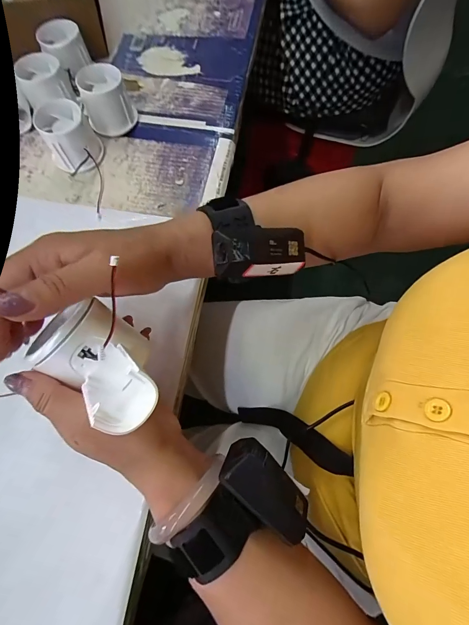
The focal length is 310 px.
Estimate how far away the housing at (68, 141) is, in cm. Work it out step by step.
Edge pixels: (49, 100), (89, 171)
True span: about 8.9 cm
Apparent span = sqrt((89 - 49)^2 + (171 - 100)^2) = 81 px
Distance = focal length * true span / apparent span = 310 * 8.9 / 81 = 34.1 cm
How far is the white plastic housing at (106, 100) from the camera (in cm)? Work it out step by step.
Edge pixels: (91, 64), (121, 136)
True span: about 9.2 cm
Apparent span = sqrt((121 - 91)^2 + (136 - 64)^2) = 78 px
Distance = focal length * true span / apparent span = 310 * 9.2 / 78 = 36.6 cm
